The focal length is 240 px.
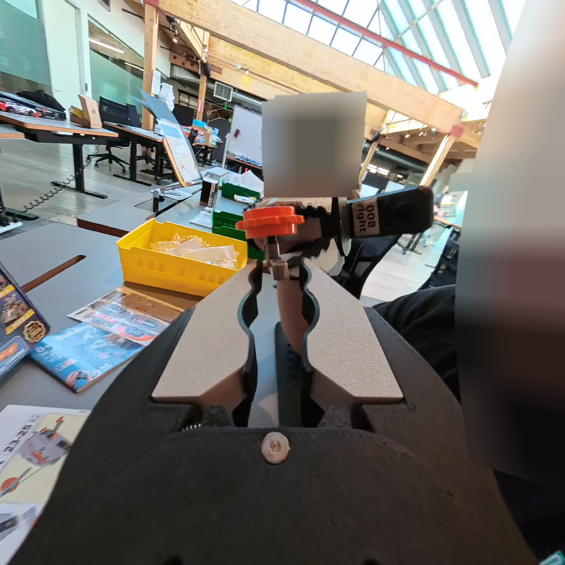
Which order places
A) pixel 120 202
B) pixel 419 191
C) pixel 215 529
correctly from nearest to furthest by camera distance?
pixel 215 529 < pixel 419 191 < pixel 120 202

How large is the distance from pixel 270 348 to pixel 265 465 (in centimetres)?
48.7

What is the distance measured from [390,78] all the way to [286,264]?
6.74 m

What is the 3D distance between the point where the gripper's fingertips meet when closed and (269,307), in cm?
51.0

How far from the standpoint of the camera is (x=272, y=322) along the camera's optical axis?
0.60 metres

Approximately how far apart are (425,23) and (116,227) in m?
7.33

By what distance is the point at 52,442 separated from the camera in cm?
27.8

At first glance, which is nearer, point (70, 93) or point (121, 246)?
point (121, 246)

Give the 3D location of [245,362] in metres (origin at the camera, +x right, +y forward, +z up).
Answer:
(-0.011, 0.073, -0.025)

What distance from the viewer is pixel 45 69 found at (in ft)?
13.88

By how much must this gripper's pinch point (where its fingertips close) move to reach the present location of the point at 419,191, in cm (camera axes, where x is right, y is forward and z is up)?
(12.9, 6.9, 7.1)

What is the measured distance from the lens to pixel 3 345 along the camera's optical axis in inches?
12.04

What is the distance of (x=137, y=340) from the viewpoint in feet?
1.42

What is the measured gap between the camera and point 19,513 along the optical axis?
0.22m

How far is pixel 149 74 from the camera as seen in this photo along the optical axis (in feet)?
16.14

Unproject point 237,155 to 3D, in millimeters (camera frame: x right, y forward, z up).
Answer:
(-700, 3675, 1968)

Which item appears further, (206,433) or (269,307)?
(269,307)

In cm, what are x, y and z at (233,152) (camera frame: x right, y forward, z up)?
(-74.4, 362.1, 198.9)

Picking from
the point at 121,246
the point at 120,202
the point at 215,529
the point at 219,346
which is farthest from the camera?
the point at 120,202

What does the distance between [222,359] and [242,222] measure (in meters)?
0.08

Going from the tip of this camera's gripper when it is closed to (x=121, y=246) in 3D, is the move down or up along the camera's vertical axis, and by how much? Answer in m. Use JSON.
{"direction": "up", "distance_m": 0.067}

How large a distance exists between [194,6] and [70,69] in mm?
2741

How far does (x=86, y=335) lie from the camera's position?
0.41 metres

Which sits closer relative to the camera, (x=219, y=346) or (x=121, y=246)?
(x=219, y=346)

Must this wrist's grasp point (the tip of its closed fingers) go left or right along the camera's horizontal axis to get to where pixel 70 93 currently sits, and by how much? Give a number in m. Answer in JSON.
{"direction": "left", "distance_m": 4.323}

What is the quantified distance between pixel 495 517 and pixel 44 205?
10.881 feet

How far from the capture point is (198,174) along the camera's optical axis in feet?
4.75
